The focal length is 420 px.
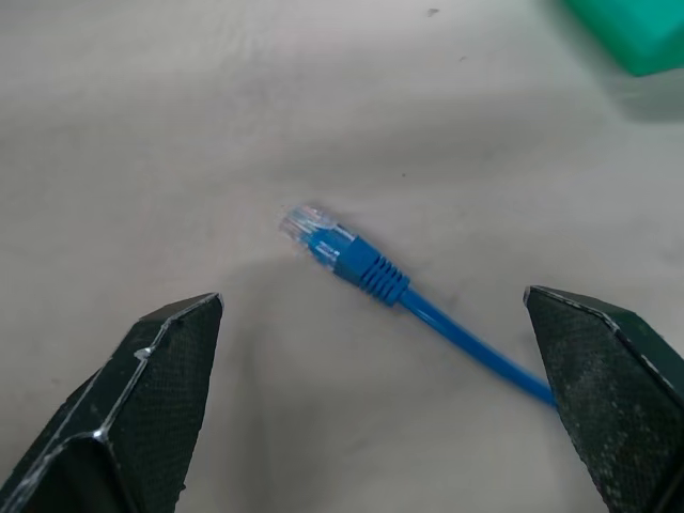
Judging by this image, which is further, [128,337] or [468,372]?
[468,372]

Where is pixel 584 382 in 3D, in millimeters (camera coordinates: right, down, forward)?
(45, 23, 76)

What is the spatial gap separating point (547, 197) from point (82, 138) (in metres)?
0.153

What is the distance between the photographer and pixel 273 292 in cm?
11.6

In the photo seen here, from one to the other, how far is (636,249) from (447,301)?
2.30 inches

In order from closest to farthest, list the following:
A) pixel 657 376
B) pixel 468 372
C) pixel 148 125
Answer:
pixel 657 376, pixel 468 372, pixel 148 125

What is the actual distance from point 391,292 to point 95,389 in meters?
0.071

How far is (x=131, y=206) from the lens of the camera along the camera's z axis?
12.9 centimetres

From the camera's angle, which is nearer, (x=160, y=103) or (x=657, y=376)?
(x=657, y=376)

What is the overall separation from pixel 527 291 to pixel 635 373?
0.034 metres

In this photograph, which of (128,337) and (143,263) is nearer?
(128,337)

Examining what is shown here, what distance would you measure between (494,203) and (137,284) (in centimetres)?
10.7

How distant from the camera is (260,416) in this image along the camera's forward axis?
0.327 feet

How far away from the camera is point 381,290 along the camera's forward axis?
111 millimetres

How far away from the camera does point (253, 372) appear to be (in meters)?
0.105

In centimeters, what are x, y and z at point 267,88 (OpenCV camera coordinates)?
(-2.5, -6.0, 15.1)

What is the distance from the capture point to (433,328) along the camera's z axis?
11.0cm

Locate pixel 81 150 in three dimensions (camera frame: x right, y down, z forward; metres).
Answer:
(-0.085, -0.035, 0.139)

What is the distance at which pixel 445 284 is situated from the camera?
0.380 ft

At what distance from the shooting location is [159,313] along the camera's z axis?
8.1cm

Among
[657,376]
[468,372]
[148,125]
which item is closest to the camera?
[657,376]

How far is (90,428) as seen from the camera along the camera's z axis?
0.057m

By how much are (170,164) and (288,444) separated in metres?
0.093
